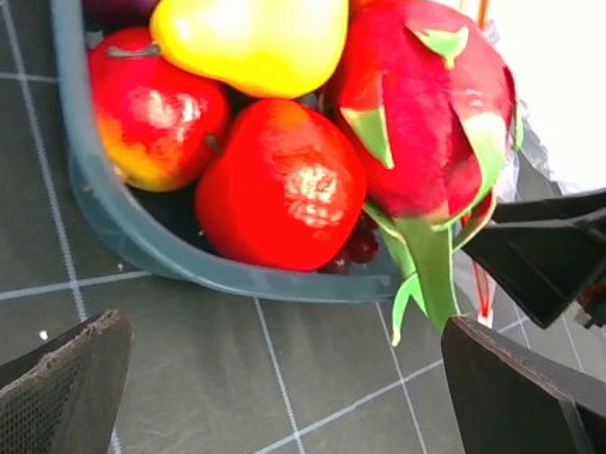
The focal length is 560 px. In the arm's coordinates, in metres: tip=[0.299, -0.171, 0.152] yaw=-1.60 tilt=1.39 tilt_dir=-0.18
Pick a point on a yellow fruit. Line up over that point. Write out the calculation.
Yellow fruit: at (257, 21)
Going straight down, the gripper lands at: (86, 407)
Error right in the picture: about -0.003 m
Error up in the picture: about 0.130 m
Picture right, in the arm's axes = (cos(yaw), sin(yaw)) = (cos(-1.60), sin(-1.60)) = (-0.029, -1.000)
Picture up, in the arm's axes = (-sin(yaw), cos(yaw)) = (1.000, -0.029)
Move = error right * picture right + error up * picture up = -0.003 * (-0.029, -1.000) + 0.130 * (1.000, -0.029) = (0.130, -0.001) m
Goal = tip + move = (0.299, -0.171) + (0.130, -0.001) = (0.429, -0.172) m
Length of the move = sqrt(0.130^2 + (-0.001)^2) = 0.130 m
Lined up before moving (within 0.02 m)? 0.130 >= 0.02, so no
